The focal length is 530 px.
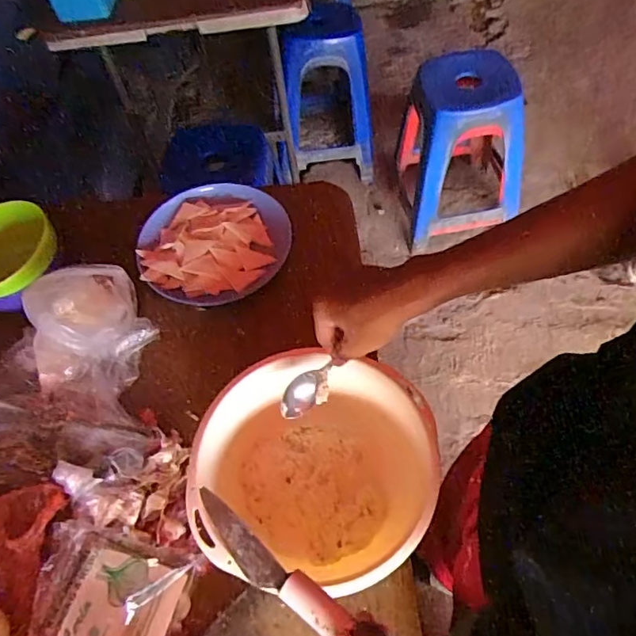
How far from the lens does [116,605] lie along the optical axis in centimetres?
52.4

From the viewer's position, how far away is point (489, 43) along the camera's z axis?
2.310m

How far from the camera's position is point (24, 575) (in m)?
0.555

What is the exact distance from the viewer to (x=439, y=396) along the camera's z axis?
1.423 m

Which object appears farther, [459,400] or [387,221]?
[387,221]

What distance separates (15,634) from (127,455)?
7.73 inches

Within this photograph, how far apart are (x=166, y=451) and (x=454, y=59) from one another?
1.272 meters

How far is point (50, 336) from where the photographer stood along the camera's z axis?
1.996 ft

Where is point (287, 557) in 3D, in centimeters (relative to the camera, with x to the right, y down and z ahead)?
(-3.3, 25.9, 56.8)

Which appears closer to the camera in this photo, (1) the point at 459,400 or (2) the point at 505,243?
(2) the point at 505,243

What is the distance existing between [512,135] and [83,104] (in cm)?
119.9

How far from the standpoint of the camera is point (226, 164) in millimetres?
1652

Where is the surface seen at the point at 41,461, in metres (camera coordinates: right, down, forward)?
(-0.319, 0.166, 0.608)

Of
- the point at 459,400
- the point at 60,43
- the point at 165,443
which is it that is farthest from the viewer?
the point at 459,400

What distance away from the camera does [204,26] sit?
1137mm

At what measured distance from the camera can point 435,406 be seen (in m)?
1.416

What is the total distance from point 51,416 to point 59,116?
47.05 inches

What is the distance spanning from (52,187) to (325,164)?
88.0 centimetres

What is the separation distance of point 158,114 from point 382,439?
134.3cm

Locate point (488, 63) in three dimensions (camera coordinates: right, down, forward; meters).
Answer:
(0.451, -0.674, 1.393)

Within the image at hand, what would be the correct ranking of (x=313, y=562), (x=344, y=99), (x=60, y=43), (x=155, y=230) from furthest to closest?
1. (x=344, y=99)
2. (x=60, y=43)
3. (x=155, y=230)
4. (x=313, y=562)

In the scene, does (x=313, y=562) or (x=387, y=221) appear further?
(x=387, y=221)

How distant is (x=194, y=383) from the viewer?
0.693 m
